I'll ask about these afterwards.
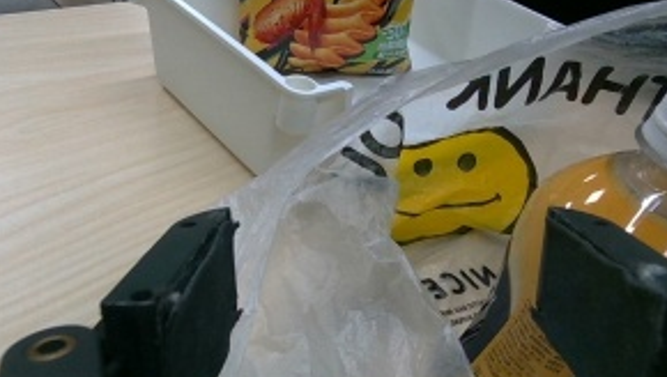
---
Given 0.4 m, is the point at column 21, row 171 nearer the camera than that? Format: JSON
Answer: {"answer": true}
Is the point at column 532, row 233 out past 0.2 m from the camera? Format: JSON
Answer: {"answer": false}
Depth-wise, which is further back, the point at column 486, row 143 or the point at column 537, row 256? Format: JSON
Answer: {"answer": "point at column 486, row 143"}
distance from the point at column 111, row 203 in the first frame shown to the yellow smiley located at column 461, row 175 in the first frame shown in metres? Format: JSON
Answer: {"answer_m": 0.200}
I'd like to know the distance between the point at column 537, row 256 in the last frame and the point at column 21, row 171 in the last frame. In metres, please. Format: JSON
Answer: {"answer_m": 0.276}
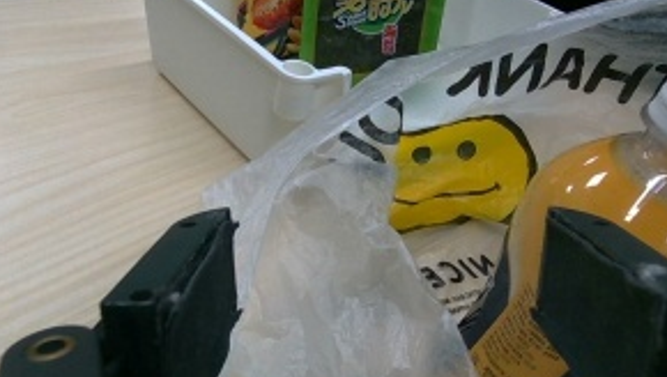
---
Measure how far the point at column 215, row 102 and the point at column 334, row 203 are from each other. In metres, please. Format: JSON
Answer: {"answer_m": 0.148}
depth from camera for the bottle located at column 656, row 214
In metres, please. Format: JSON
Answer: {"answer_m": 0.110}
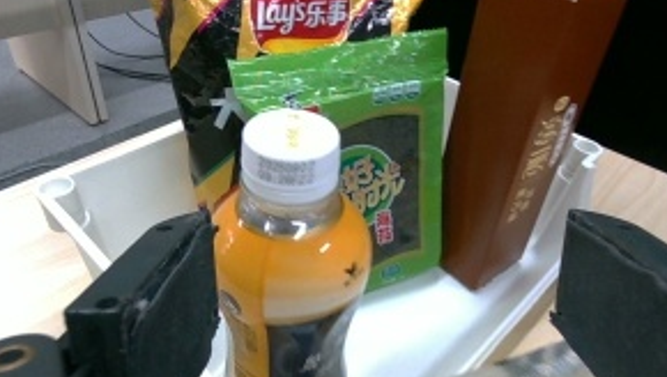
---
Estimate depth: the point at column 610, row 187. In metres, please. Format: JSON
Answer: {"answer_m": 0.433}
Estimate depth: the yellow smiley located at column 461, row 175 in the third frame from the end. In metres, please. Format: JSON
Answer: {"answer_m": 0.298}
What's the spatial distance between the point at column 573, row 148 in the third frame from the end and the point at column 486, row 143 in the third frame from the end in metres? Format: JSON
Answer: {"answer_m": 0.049}
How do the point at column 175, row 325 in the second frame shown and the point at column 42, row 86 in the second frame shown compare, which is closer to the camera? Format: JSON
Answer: {"answer": "point at column 175, row 325 in the second frame shown"}
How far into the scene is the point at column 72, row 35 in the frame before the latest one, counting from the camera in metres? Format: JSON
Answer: {"answer_m": 0.389}
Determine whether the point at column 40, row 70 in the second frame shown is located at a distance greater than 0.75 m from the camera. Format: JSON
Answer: {"answer": false}
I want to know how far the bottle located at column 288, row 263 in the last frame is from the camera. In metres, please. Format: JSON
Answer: {"answer_m": 0.158}
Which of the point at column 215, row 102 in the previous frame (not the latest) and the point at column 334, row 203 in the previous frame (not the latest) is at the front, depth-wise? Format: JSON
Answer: {"answer": "point at column 334, row 203 in the previous frame (not the latest)"}
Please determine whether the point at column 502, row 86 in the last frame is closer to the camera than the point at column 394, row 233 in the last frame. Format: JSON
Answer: {"answer": true}
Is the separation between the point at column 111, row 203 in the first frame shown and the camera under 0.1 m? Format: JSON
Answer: {"answer": false}
